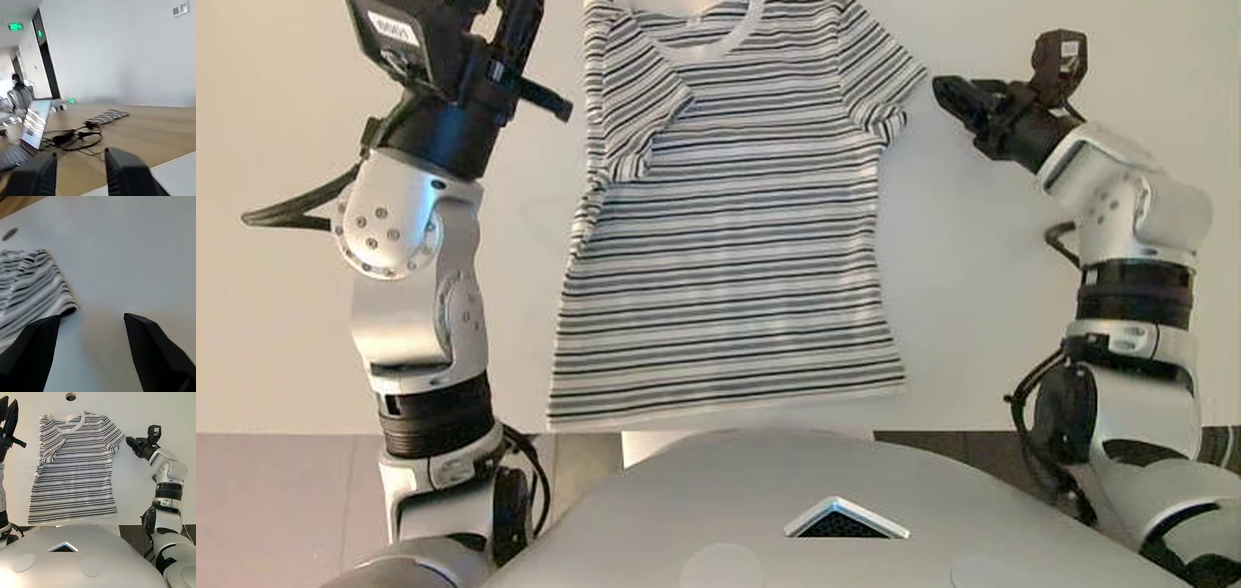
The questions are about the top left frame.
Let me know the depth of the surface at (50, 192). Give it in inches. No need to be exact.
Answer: 3
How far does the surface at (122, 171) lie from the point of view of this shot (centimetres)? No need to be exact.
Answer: 7
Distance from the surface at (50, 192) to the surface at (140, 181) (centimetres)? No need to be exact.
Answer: 3
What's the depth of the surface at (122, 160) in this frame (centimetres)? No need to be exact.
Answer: 8
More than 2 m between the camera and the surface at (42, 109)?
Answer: no
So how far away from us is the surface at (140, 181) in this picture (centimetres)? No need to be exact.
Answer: 7
